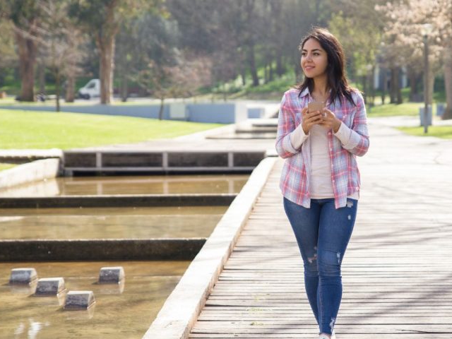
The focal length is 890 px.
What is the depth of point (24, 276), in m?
10.344
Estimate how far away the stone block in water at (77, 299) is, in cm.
903.9
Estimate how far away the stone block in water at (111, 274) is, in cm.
1030.5
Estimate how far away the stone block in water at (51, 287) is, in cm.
971.1
